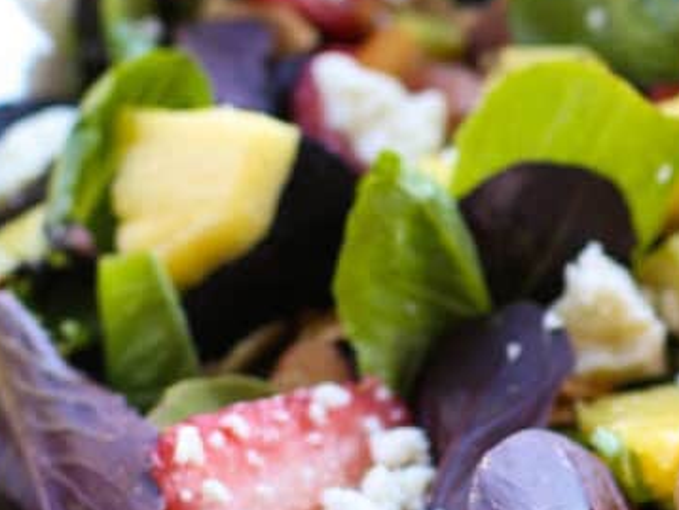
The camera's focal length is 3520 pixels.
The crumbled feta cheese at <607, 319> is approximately 0.010m in width.
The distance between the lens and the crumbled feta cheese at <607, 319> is 0.393m.
